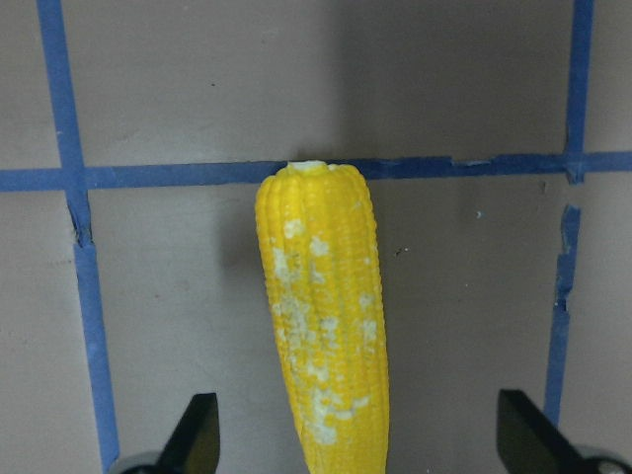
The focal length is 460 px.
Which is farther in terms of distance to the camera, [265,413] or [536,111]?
[265,413]

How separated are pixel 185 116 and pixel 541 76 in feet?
0.552

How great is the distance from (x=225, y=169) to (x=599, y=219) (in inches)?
7.53

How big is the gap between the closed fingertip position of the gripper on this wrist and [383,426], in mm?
56

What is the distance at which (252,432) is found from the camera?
0.246 m

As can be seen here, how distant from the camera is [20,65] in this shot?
0.648 ft

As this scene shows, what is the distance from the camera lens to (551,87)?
21.9 centimetres

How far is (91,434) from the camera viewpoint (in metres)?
0.238

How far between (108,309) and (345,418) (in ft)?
0.411

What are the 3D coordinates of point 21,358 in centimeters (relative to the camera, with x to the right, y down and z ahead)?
(-14.7, 6.0, 22.6)

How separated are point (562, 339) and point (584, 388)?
35 millimetres

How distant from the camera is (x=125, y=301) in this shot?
8.83 inches

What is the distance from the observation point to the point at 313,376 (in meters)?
0.190

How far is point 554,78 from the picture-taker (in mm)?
218

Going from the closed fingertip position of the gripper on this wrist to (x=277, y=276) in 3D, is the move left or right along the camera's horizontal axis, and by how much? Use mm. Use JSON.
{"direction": "left", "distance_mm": 29}

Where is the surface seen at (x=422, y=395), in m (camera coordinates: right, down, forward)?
(0.056, 0.085, 0.249)

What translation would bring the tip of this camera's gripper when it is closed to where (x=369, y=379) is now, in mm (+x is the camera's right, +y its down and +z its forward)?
(9, 3, 35)

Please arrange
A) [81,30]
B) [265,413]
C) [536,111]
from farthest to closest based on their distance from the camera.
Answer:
[265,413] → [536,111] → [81,30]

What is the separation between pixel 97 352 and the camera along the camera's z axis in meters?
0.229

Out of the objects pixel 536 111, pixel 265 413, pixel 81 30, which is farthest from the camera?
pixel 265 413

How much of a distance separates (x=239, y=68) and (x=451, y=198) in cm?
11.8

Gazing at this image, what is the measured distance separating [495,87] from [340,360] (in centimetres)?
14.6

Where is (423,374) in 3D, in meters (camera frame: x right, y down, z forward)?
(0.056, 0.073, 0.247)

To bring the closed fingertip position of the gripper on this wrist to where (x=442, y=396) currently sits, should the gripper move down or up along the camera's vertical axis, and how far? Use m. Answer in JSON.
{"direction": "down", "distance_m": 0.029}

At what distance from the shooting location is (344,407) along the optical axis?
0.193 metres

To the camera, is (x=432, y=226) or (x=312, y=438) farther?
(x=432, y=226)
